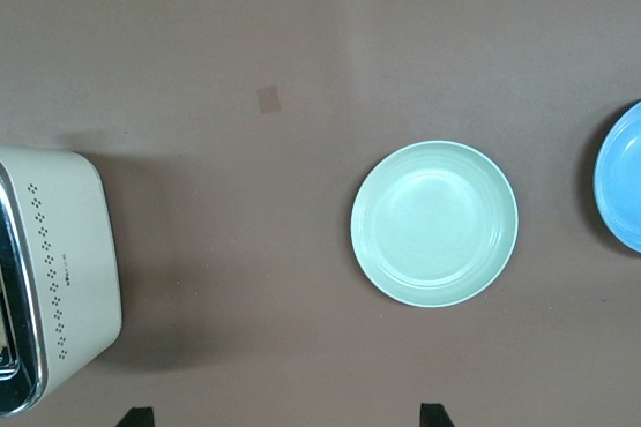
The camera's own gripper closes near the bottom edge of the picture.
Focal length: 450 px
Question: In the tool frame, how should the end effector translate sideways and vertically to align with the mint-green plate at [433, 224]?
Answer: Right by 5.9 inches, up by 2.2 inches

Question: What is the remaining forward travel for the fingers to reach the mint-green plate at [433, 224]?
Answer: 15.3 inches

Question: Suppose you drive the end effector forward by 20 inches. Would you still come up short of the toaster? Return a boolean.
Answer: False

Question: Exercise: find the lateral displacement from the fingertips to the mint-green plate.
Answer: Right by 5.9 inches

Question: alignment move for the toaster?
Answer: Left by 9.4 inches, up by 0.9 inches

